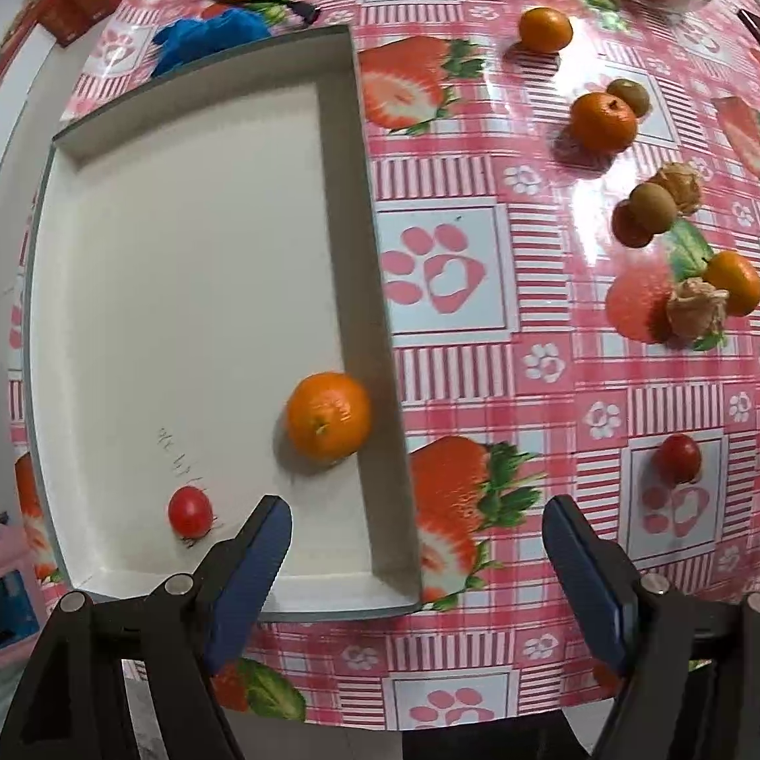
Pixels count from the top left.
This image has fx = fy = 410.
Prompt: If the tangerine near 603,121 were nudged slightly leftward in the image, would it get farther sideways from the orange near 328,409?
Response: No.

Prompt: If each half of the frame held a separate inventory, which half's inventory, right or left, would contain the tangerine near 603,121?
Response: Right.

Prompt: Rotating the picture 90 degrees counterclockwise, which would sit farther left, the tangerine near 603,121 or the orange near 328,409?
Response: The tangerine.

